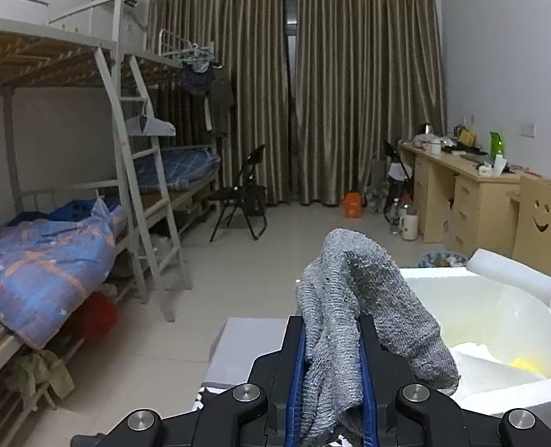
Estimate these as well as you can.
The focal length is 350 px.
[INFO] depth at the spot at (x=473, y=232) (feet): 6
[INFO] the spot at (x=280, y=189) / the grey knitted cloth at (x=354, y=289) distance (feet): 12
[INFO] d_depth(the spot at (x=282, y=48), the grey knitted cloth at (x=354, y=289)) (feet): 11
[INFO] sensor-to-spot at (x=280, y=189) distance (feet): 12
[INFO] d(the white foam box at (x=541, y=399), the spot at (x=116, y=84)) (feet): 6
